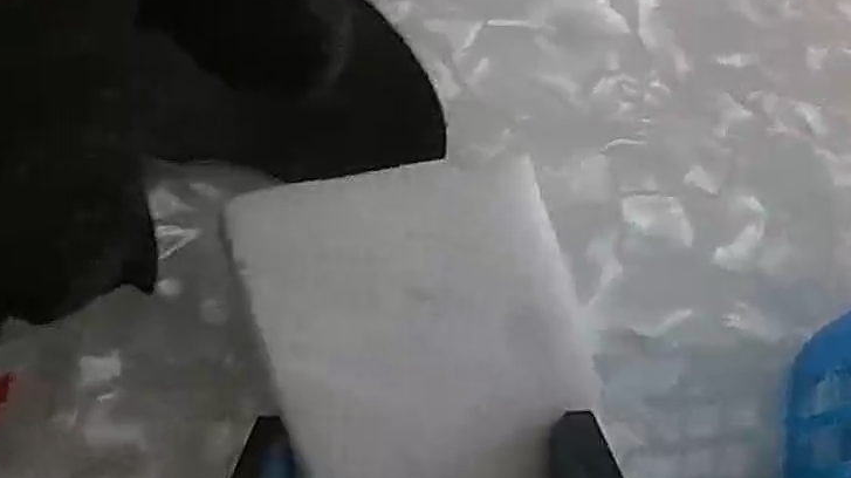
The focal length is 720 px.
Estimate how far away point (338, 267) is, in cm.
12.6
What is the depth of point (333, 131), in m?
0.13
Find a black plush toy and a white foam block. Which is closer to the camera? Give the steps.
Black plush toy: at (94, 62), depth ≈ 10.1 cm
White foam block: at (407, 296), depth ≈ 12.5 cm
Depths: 10.1 < 12.5
Closer to the camera: black plush toy
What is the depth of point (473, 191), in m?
0.13
